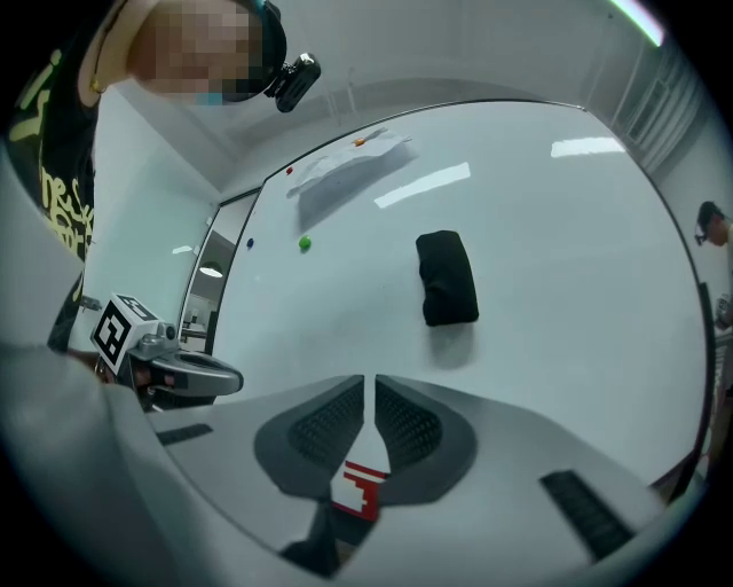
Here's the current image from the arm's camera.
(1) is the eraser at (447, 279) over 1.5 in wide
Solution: yep
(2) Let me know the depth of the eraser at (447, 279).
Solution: 0.17 m
